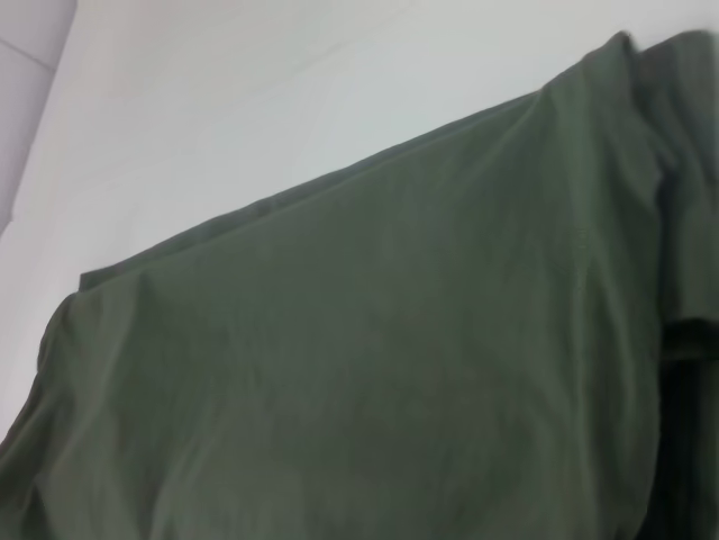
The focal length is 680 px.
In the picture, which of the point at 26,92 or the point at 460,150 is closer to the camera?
the point at 460,150

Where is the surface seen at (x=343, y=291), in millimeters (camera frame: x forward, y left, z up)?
(371, 13, -11)

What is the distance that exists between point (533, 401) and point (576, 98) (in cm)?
13.4

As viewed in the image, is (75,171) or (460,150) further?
(75,171)

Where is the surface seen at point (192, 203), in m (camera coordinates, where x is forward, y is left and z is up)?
(0.533, 0.135, 0.054)

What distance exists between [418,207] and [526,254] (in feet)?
0.246

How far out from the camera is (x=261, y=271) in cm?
43.4

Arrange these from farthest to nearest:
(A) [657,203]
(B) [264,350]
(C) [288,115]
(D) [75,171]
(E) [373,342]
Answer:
(D) [75,171]
(C) [288,115]
(B) [264,350]
(E) [373,342]
(A) [657,203]

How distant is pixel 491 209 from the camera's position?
0.317 meters

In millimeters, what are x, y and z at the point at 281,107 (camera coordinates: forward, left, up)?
(488, 61, 118)

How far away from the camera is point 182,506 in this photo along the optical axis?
0.406 metres

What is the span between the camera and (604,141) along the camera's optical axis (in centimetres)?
28.4

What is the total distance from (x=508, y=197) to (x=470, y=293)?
47 mm

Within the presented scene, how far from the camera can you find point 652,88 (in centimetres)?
28.2

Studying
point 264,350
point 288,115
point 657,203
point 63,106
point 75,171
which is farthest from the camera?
point 63,106

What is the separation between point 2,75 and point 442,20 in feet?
2.488

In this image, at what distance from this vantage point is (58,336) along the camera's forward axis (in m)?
0.597

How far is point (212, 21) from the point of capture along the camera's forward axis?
63.0 cm

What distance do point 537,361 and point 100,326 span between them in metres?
0.403

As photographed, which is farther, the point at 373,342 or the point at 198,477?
the point at 198,477

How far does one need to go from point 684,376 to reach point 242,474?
240 millimetres

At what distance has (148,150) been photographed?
24.83 inches

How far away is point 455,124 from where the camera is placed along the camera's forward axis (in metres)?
0.356
